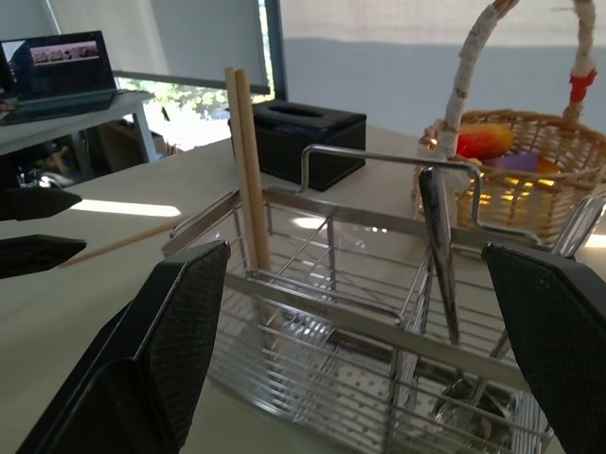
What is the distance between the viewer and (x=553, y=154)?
0.48 meters

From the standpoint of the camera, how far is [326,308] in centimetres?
17.8

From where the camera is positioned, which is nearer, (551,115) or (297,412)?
(297,412)

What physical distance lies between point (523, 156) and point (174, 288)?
0.51 m

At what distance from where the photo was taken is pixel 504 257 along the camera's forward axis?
9.3cm

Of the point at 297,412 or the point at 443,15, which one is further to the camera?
the point at 443,15

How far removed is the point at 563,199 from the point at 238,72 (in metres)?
0.34

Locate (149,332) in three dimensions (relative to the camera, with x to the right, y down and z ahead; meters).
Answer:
(-0.024, 0.017, 0.060)

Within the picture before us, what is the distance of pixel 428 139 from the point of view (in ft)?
1.53

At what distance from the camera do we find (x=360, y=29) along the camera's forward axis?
862 millimetres

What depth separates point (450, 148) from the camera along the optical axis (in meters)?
0.40

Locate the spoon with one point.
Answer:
(437, 249)

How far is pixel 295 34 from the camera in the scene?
1.00m

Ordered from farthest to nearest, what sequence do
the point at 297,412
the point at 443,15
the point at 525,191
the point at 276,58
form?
1. the point at 276,58
2. the point at 443,15
3. the point at 525,191
4. the point at 297,412

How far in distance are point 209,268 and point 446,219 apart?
139 mm

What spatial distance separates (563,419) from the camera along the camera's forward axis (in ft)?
0.23

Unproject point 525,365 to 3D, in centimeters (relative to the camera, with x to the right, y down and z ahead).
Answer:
(5.1, 3.1, 8.2)

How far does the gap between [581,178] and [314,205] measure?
0.29 metres
